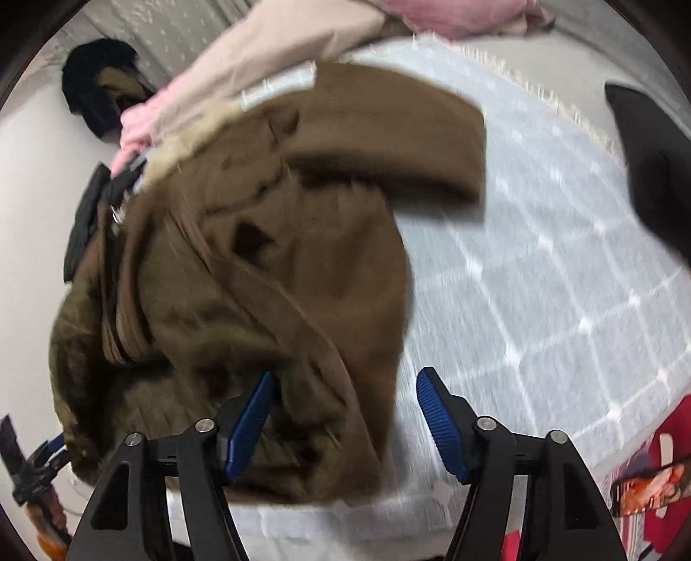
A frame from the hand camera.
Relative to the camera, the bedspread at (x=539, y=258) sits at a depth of 16cm.
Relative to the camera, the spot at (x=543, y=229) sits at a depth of 16cm.
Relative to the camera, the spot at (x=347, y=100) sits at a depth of 19cm.
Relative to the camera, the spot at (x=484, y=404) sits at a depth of 14cm.
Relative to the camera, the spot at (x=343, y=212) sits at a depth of 19cm.
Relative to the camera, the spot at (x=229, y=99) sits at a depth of 51cm.
